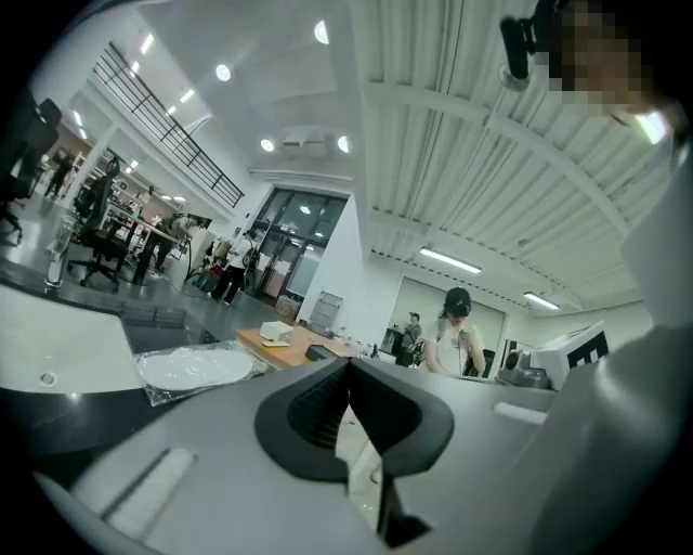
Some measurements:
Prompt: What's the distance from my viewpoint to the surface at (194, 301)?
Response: Roughly 2.01 m.

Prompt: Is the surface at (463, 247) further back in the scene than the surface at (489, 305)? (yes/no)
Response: no

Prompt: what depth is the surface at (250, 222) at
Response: 5.53 m.

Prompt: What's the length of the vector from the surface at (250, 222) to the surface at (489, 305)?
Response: About 8.46 m, straight-line.

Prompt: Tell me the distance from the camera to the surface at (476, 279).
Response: Roughly 3.47 m.

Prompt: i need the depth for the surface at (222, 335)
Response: About 1.61 m from the camera.

